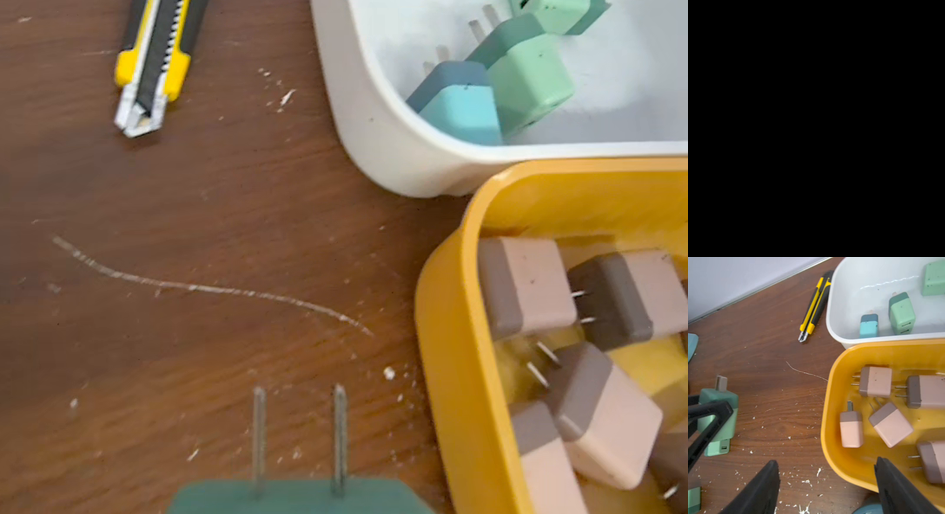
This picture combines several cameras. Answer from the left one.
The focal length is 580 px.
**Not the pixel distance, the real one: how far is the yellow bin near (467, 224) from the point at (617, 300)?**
10.8 cm

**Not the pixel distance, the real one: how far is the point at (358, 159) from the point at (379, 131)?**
3.0 cm

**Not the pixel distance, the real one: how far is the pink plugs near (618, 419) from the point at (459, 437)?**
7.6 cm

